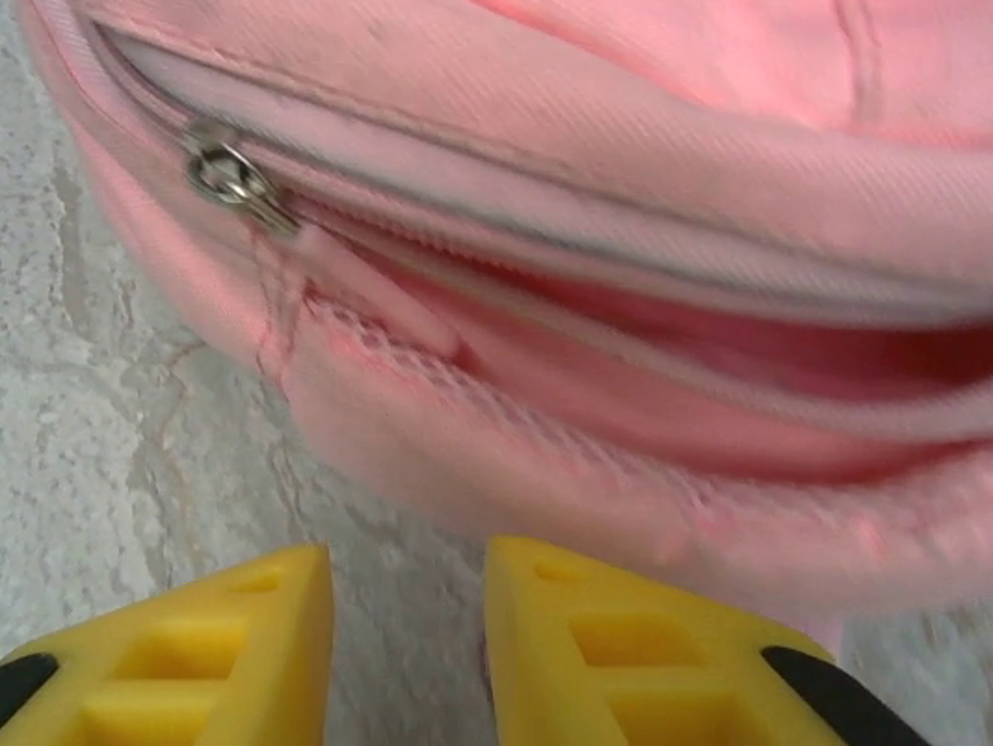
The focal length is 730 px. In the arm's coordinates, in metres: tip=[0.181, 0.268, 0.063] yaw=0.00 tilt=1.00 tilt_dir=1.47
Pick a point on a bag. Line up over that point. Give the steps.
Bag: at (547, 39)
Where the gripper would land: (370, 626)
Offset right in the image ≈ 0.008 m
Offset up in the image ≈ 0.042 m
Image right, in the arm's axes = (cos(yaw), sin(yaw)) = (cos(0.00), sin(0.00)) = (1.000, 0.000)
Image up, in the arm's axes = (-sin(yaw), cos(yaw)) = (0.000, 1.000)
Move = offset right × image right + offset up × image up = 0.008 × (1.000, 0.000) + 0.042 × (0.000, 1.000) = (0.008, 0.042) m
Goal = tip + move = (0.181, 0.268) + (0.008, 0.042) = (0.189, 0.310) m
Distance to move = √(0.008² + 0.042²) = 0.043 m
Lined up already (within 0.02 m)? 0.043 ≥ 0.02, so no
